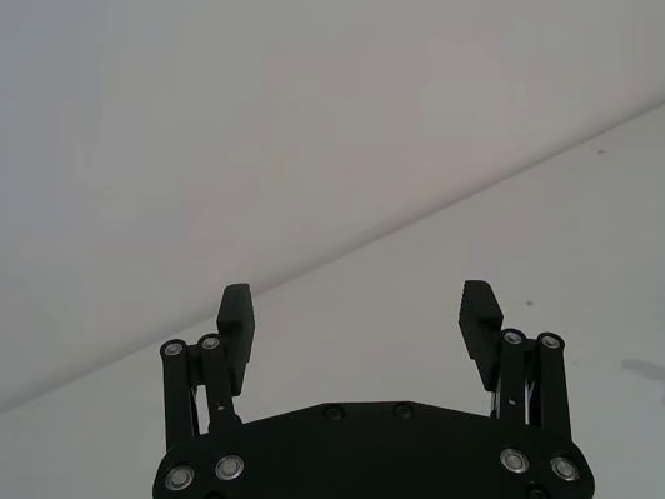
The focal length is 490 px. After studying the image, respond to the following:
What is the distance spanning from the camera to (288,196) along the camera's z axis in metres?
0.401

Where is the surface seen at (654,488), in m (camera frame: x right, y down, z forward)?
(0.149, 0.110, 0.224)

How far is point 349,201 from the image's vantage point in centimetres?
43.9

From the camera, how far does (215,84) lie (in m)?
0.331

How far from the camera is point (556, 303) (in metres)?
0.335

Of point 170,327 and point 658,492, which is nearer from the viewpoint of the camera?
point 658,492

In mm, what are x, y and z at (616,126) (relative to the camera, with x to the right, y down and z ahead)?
(341, -147, 579)

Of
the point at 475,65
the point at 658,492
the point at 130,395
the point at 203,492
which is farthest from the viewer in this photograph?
the point at 475,65

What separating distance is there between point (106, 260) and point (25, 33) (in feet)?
0.477

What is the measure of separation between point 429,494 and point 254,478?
35mm

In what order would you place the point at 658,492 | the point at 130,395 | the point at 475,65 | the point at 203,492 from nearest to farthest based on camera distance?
the point at 203,492
the point at 658,492
the point at 130,395
the point at 475,65

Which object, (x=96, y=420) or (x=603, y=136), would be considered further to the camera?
(x=603, y=136)

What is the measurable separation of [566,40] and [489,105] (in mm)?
112

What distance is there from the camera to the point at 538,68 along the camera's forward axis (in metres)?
0.494

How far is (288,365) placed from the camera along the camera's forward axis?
12.35 inches

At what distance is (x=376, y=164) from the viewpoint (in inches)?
17.36

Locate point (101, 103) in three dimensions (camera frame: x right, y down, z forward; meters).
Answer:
(-0.140, -0.089, 0.298)

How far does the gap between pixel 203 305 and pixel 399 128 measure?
228 millimetres

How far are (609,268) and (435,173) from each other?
0.184 metres

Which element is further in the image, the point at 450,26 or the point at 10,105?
the point at 450,26

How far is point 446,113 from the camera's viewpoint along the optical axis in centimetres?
46.2

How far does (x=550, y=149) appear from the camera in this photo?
0.549 metres

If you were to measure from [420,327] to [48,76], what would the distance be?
271 mm
